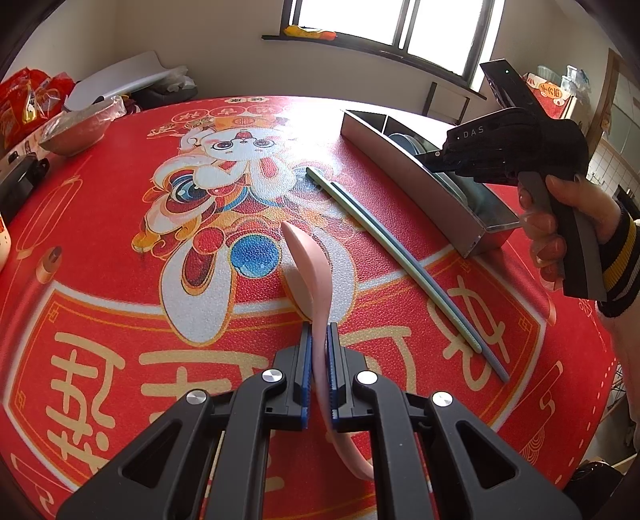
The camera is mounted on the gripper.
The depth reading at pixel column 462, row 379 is 12.3 cm.
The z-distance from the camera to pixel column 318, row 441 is 9.6 cm.
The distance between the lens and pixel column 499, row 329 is 15.0 cm.
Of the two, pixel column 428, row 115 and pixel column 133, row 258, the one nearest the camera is pixel column 133, row 258.
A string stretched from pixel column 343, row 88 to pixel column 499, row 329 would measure 136.7 cm.
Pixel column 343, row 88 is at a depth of 107.4 cm.
